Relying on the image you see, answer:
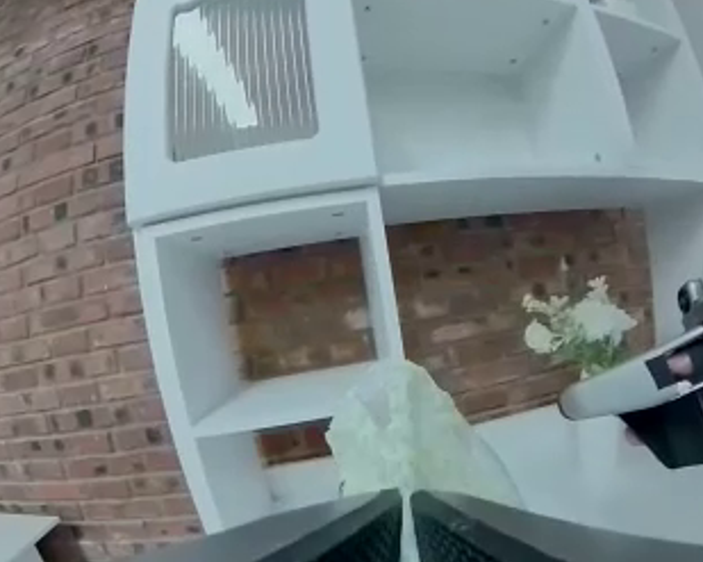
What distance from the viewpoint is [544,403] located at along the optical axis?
71.3 centimetres

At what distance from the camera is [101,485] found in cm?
65.6

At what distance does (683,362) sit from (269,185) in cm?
39.9

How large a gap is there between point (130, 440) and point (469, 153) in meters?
0.945

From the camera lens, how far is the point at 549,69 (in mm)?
552

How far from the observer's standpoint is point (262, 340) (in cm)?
69.0

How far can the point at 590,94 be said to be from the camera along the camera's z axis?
1.538ft

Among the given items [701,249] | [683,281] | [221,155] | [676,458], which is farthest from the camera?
[683,281]

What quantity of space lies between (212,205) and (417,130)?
43.9cm

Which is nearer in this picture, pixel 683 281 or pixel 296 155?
pixel 296 155

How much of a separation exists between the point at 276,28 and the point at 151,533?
102.5cm

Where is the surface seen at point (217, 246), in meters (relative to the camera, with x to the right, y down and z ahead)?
(-0.198, -0.052, 0.506)

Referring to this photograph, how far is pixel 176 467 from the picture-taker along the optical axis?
66.9 centimetres

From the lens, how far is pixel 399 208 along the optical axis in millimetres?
521

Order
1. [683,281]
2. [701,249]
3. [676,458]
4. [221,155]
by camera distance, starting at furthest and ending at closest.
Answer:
[683,281] → [701,249] → [221,155] → [676,458]

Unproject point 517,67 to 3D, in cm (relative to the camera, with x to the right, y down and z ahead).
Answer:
(33.1, -46.7, 63.0)

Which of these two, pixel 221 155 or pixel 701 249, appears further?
pixel 701 249

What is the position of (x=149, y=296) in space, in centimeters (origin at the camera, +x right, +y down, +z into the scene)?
(-23.9, 1.4, 38.8)

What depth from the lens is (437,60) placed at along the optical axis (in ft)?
2.038

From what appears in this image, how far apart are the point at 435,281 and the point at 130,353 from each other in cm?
66.7

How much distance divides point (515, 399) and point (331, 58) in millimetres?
753

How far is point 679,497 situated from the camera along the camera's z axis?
0.325 m

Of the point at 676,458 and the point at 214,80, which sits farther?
the point at 214,80
